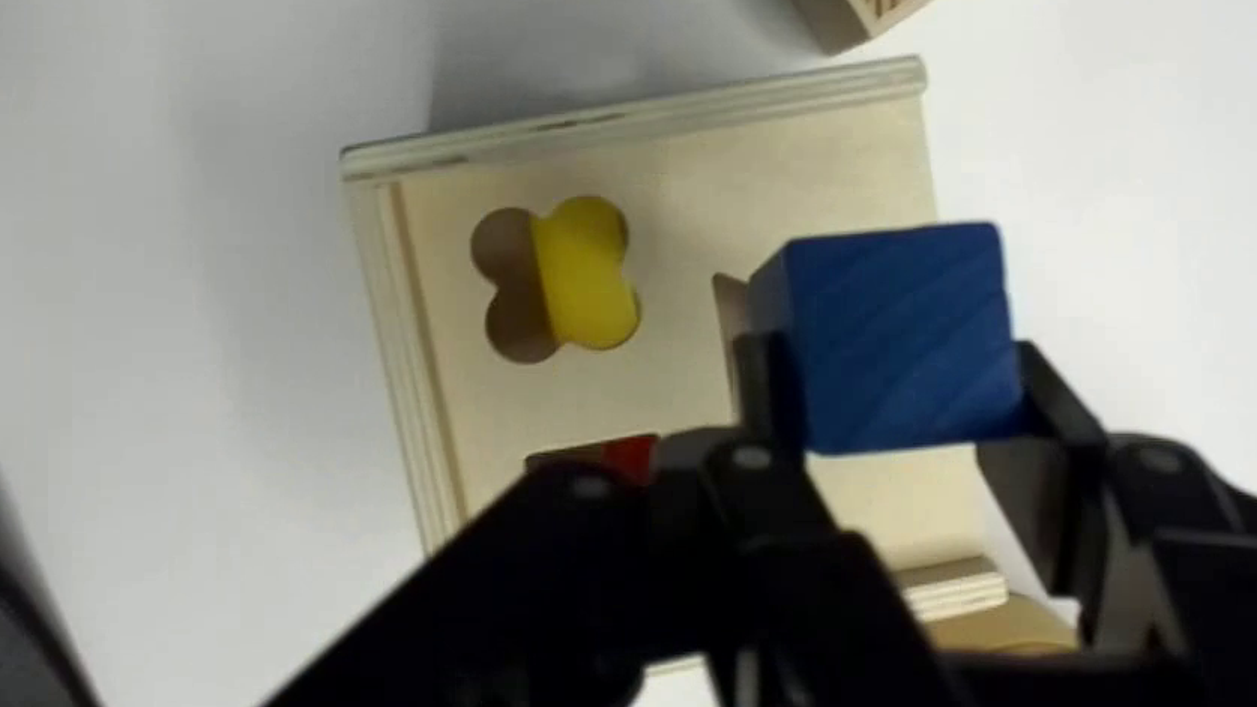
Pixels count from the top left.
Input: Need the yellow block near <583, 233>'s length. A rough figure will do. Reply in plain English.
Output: Looks like 4 centimetres.
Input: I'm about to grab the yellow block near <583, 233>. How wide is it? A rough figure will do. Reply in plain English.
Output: About 2 centimetres.
